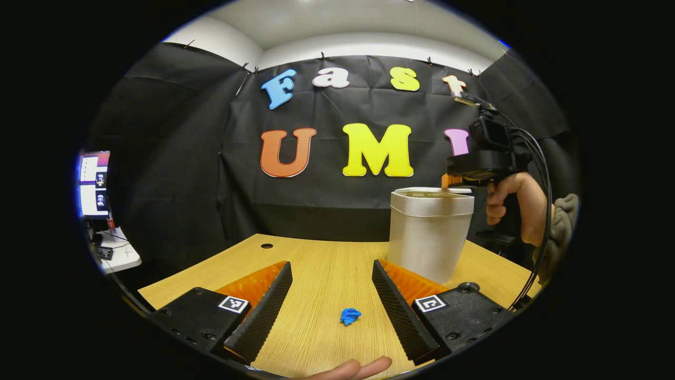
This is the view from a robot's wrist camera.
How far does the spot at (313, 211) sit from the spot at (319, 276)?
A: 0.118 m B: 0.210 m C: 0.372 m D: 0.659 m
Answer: C: 0.372 m
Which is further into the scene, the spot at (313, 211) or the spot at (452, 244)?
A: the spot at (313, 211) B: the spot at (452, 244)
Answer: A: the spot at (313, 211)
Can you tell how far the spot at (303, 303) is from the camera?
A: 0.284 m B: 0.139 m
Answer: A: 0.284 m
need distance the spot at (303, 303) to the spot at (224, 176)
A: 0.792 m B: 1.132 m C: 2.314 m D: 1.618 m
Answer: A: 0.792 m
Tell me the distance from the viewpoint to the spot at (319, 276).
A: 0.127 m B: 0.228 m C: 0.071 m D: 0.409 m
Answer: D: 0.409 m
